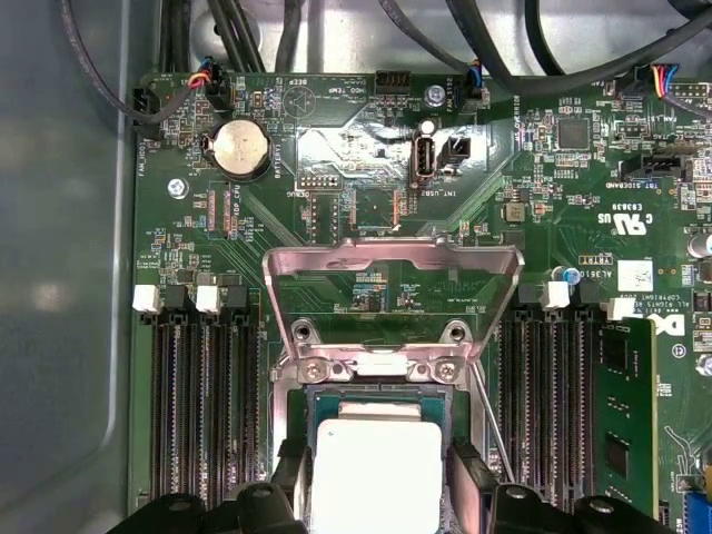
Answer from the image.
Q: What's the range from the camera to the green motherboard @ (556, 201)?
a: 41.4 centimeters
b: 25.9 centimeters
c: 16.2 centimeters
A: c
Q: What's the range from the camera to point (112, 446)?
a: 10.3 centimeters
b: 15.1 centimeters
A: b
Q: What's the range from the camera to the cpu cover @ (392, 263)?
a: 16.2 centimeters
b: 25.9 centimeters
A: a
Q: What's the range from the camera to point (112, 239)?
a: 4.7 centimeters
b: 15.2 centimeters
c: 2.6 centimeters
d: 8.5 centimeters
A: b
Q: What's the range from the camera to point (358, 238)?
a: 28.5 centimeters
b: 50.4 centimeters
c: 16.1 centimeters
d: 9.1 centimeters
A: c
